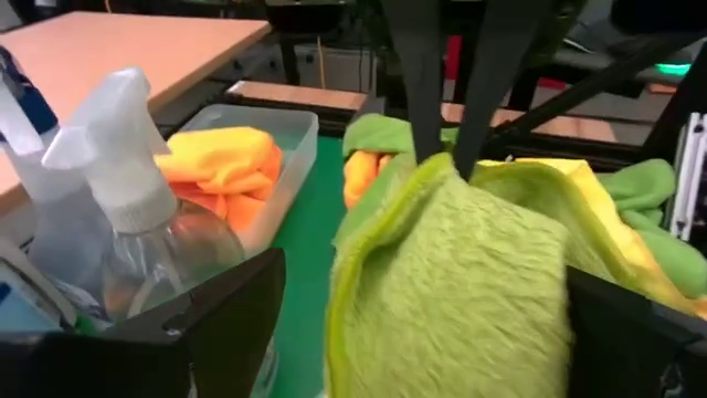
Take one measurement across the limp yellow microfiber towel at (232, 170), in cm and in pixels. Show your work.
True size ≈ 14.1 cm
Edges: (173, 135), (270, 193)
Apparent size = sqrt((270 - 173)^2 + (193 - 135)^2) = 113 px
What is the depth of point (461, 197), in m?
0.10
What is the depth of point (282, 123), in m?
0.55
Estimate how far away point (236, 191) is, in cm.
38.9
